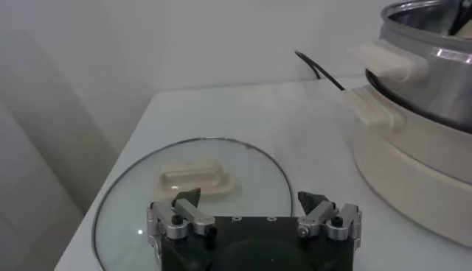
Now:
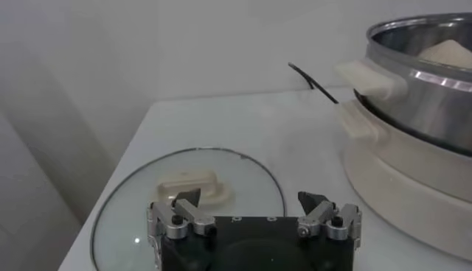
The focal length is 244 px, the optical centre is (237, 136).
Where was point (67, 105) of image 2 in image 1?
[68, 96]
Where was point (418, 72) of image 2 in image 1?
[440, 50]
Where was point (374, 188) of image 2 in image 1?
[386, 177]
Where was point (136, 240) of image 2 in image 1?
[139, 231]
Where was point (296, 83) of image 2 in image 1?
[301, 73]
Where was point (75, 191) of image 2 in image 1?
[78, 183]
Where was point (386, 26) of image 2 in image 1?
[402, 7]
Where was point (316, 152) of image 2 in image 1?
[324, 141]
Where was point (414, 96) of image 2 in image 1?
[435, 77]
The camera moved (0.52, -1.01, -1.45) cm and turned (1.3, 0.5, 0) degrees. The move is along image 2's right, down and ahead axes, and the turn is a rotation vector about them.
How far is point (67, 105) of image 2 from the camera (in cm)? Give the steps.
Match in image 1: (68, 96)
Lens distortion: small
Without the rotation = (68, 96) rotated by (-1.3, -0.5, 0) degrees = (65, 101)
Disparity in y = 101 − 105 = -4 px, too small to triangulate
Estimated depth ≈ 67.5 cm
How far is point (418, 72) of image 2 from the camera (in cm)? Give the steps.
Match in image 1: (440, 50)
Lens distortion: small
Without the rotation = (440, 50) rotated by (-1.3, -0.5, 0) degrees = (435, 57)
Disparity in x = 435 − 418 = 17 px
Pixels from centre = 435 − 237 = 198 px
Depth = (focal length × move right − pixels from centre × move ahead) / disparity = (244 × 0.52 − 198 × (-1.45)) / 17 = (126.88 − (-287.1)) / 17 = 413.98 / 17 = 24.4 cm
